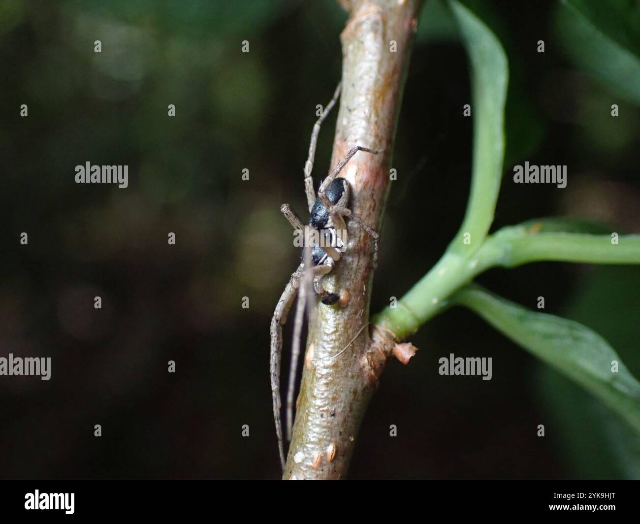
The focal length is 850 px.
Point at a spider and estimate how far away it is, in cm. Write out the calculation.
Location: (311, 263)
Opposite edges: (282, 468), (339, 84)
Size in the image = √((339 − 282)² + (468 − 84)²) = 388 px
True size ≈ 3.7 cm
Distance from the camera = focal length × true size ÷ size in the image = 850 × 3.7 ÷ 388 = 8.1 cm
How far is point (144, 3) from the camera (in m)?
0.118
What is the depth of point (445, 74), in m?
0.116
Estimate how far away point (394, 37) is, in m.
0.082
